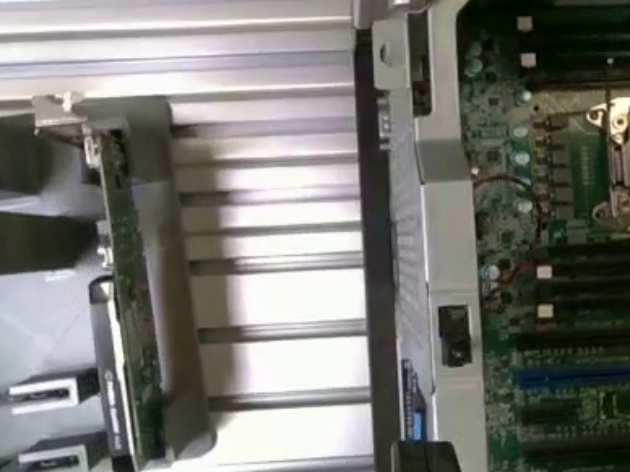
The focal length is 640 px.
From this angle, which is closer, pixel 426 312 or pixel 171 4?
pixel 426 312

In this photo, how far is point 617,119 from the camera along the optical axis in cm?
34.4

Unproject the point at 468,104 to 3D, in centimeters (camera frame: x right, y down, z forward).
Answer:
(8.7, -7.5, 35.4)

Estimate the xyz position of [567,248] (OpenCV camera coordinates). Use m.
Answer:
(0.141, 0.007, 0.346)

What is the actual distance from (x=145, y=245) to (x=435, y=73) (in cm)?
21.6

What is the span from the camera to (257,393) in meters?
0.378

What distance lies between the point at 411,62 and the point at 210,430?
25.0cm

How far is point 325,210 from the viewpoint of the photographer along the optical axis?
37.6cm

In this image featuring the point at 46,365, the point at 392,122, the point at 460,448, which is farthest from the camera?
the point at 46,365

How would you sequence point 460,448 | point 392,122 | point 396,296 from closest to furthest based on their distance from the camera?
1. point 460,448
2. point 392,122
3. point 396,296

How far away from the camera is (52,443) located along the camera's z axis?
363 millimetres

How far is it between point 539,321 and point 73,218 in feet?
0.884

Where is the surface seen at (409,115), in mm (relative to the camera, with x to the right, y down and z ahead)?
(34, -43, 227)

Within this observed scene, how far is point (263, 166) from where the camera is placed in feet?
1.241

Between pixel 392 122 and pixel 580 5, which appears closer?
pixel 392 122

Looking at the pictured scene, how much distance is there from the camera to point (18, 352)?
0.375m

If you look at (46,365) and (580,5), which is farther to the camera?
(46,365)

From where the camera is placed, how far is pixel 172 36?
0.383m

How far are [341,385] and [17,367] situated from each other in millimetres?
183

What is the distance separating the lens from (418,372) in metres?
0.246

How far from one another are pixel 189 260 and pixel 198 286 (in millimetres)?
16

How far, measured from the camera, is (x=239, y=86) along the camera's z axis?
37.9 centimetres

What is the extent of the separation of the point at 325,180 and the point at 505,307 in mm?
126
